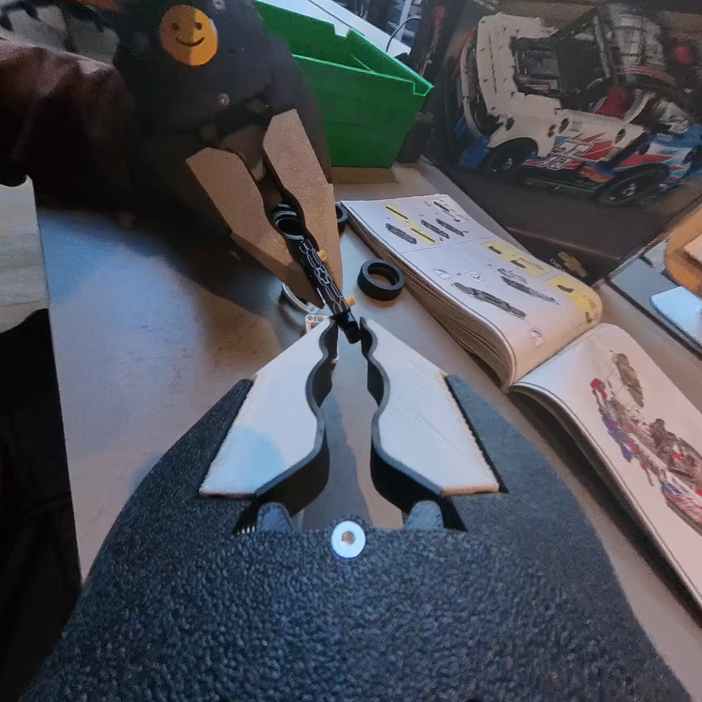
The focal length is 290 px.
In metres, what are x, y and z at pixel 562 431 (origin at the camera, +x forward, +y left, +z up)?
(0.233, -0.168, -0.064)

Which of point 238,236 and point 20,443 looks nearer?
point 238,236

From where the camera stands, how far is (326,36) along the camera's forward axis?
0.432 metres

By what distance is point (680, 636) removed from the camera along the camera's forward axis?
0.167 metres

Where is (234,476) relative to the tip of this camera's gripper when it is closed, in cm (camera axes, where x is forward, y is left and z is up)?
(-8.7, 2.6, -4.2)

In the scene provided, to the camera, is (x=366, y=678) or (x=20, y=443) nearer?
(x=366, y=678)

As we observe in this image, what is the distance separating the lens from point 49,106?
19.4cm

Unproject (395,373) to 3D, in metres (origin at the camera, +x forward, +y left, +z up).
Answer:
(0.099, -0.015, -0.007)

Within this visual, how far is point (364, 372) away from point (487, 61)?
468 mm

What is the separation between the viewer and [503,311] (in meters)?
0.251

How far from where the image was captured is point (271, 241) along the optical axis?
0.162m

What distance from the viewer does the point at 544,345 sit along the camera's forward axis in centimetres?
25.1

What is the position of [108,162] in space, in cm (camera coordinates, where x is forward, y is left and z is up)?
(21.4, 17.6, 13.7)

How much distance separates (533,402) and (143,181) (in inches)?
13.93

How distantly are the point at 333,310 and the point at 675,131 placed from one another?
1.247 feet

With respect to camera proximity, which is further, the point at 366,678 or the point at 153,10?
the point at 153,10

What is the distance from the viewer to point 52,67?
0.192 meters

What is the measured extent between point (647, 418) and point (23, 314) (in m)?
1.355

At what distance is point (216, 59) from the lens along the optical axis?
0.146m

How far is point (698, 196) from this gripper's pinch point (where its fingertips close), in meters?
0.361

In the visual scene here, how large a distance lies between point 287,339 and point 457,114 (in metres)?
0.462

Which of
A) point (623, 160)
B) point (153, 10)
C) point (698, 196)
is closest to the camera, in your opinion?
point (153, 10)

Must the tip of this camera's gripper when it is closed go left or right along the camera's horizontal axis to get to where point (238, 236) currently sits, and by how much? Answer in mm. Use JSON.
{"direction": "left", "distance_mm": 60}

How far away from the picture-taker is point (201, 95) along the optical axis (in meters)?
0.147

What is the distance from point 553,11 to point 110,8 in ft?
1.687

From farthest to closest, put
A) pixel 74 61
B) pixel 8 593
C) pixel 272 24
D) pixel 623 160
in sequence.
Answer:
pixel 272 24
pixel 623 160
pixel 74 61
pixel 8 593

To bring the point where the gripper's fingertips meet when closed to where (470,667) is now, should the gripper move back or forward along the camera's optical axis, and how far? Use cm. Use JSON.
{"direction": "back", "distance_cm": 11.4}
